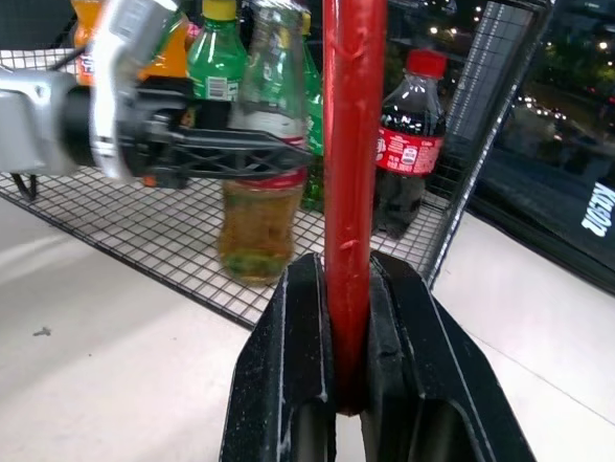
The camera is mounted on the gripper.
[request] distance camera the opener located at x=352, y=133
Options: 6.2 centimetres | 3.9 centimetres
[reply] 6.2 centimetres
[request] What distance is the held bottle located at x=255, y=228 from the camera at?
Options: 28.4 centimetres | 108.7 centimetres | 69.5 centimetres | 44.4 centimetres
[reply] 28.4 centimetres
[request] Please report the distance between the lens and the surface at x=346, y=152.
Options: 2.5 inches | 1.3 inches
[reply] 2.5 inches
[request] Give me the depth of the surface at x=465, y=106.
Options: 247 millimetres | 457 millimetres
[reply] 457 millimetres
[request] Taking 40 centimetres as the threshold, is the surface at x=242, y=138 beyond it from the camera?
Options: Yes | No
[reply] No
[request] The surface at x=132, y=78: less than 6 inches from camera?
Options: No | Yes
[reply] No
